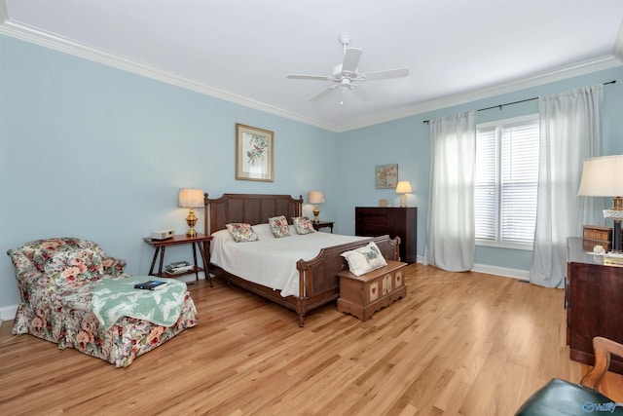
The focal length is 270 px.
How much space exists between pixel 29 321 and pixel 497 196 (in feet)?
19.4

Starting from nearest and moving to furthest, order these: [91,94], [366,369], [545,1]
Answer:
[366,369], [545,1], [91,94]

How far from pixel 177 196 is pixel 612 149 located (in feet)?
18.8

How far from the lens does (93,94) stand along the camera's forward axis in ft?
10.3

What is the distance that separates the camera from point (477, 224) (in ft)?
14.5

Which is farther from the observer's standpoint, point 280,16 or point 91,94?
point 91,94

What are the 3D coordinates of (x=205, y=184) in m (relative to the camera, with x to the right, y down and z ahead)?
(-1.64, -0.36, 4.13)

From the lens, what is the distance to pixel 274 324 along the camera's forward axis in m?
2.67

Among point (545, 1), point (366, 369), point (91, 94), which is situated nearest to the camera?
point (366, 369)

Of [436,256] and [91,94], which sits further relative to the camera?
[436,256]

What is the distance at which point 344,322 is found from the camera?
2684 millimetres

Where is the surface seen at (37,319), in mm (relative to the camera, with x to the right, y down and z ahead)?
(-2446, 991, 2371)

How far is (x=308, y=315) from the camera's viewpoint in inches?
113

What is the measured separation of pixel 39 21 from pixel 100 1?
0.87 metres

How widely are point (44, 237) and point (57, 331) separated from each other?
1.20 m

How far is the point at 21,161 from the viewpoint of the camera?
273 cm

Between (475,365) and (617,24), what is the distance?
140 inches

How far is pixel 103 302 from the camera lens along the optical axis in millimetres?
2053

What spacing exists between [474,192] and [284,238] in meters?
3.18

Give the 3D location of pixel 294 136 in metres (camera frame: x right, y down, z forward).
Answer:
(-0.34, -1.44, 5.38)

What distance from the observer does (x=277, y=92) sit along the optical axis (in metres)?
4.23

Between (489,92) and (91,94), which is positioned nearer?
(91,94)

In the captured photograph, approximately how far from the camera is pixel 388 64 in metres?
3.38
